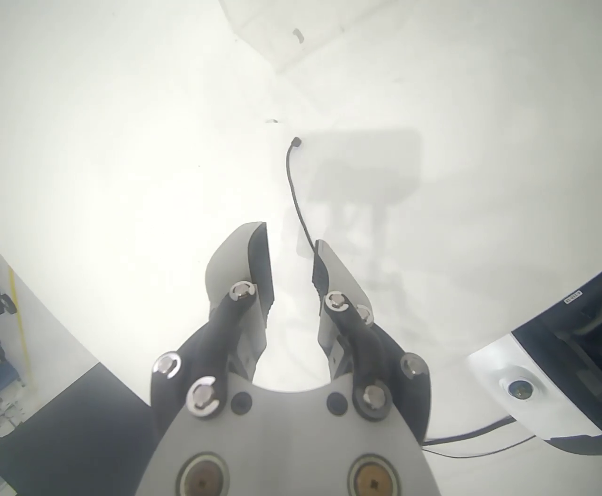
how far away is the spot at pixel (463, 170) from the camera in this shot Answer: 11.3 cm
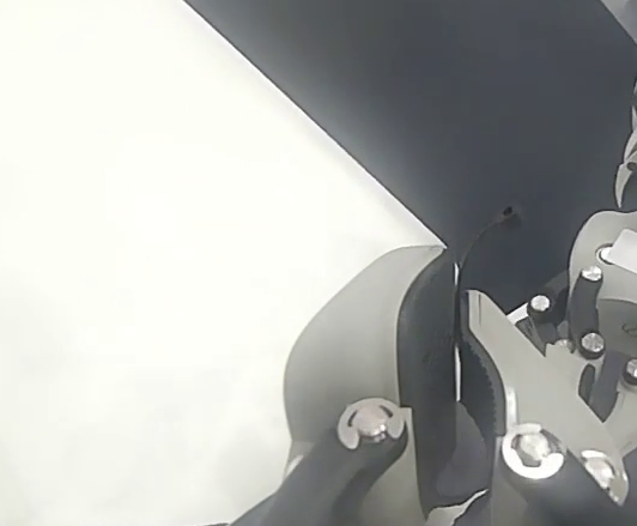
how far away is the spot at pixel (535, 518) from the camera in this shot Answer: 7.4 cm
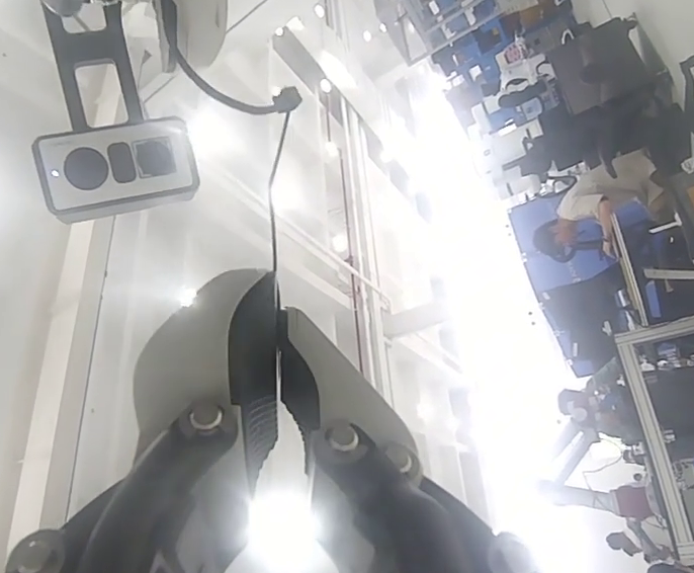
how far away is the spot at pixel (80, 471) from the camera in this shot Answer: 371.9 cm
